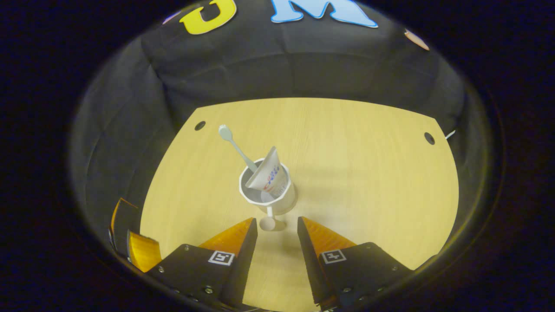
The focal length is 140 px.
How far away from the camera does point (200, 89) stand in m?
0.524

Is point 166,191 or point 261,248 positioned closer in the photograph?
point 261,248

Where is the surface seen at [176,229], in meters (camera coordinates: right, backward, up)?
(-0.297, -0.276, -0.229)

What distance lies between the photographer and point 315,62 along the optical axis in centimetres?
36.6

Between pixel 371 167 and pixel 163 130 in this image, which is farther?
pixel 163 130

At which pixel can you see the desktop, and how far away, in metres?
[368, 181], 0.259 metres

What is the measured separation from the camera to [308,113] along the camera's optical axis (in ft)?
1.337

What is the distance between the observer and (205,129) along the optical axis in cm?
47.0

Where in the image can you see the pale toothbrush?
[237,147]

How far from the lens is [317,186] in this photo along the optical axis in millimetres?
284

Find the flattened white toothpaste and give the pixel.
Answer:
[266,174]

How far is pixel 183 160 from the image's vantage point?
1.345 feet

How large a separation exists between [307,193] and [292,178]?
5.2 centimetres

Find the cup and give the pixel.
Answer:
(271,194)

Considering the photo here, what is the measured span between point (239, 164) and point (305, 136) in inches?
7.57

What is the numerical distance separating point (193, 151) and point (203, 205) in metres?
0.223

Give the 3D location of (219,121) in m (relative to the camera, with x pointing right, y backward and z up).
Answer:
(-0.220, -0.479, 0.164)

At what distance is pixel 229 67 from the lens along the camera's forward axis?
450mm

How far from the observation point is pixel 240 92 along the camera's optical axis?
0.574 meters

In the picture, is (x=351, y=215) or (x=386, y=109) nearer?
(x=351, y=215)

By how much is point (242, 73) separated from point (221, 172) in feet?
1.550
